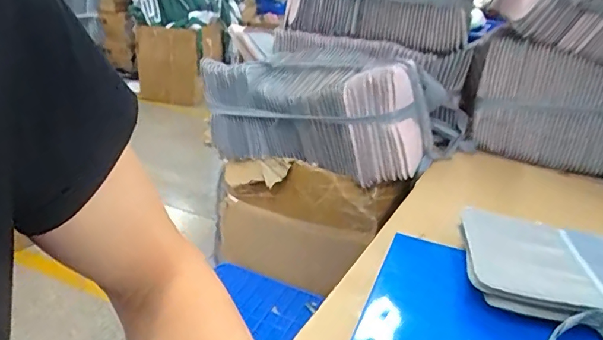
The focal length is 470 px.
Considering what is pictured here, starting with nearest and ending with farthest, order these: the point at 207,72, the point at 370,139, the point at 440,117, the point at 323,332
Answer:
the point at 323,332, the point at 370,139, the point at 207,72, the point at 440,117

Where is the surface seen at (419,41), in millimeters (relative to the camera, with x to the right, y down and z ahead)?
(289, -314, 1150)

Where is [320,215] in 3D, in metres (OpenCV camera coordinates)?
(0.042, 0.098, 1.009)

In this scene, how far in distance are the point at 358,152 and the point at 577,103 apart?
0.544m

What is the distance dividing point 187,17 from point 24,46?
2.547 meters

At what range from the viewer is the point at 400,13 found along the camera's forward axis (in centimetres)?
115.6

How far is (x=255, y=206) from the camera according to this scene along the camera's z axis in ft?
3.530

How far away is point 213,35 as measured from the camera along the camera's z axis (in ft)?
9.037

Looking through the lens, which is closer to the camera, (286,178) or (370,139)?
(370,139)

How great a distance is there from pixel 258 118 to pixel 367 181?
27.2 cm

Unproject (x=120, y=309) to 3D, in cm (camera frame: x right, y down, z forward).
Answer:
(-13.8, 10.7, 35.9)

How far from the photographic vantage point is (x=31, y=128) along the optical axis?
22.9 cm

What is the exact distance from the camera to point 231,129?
3.358ft

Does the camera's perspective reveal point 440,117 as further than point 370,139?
Yes

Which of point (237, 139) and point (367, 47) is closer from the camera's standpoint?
point (237, 139)

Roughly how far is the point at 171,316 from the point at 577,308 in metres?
0.433

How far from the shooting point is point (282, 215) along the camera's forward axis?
1053 millimetres

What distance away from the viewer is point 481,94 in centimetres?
112.4

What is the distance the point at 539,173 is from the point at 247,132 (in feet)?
2.084

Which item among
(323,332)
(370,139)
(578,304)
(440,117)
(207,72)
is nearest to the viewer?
(578,304)

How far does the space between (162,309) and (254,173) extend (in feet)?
2.287

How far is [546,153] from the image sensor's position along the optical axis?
1.226m

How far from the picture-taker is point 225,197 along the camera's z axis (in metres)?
1.111
